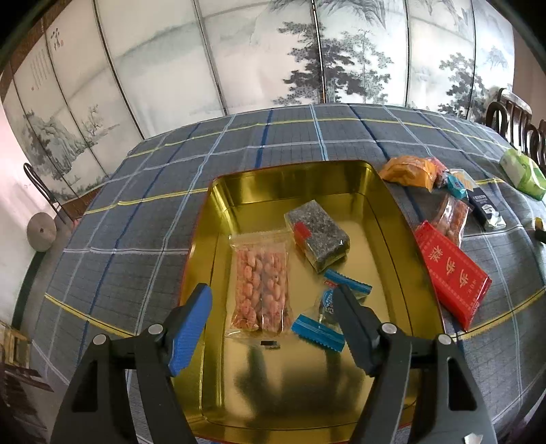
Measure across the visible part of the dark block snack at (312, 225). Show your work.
True size ≈ 6.3 cm
Edge pixels: (299, 206), (337, 261)
Apparent size = sqrt((337 - 299)^2 + (261 - 206)^2) = 67 px
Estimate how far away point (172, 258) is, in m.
0.224
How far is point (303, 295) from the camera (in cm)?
17.4
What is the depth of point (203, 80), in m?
0.772
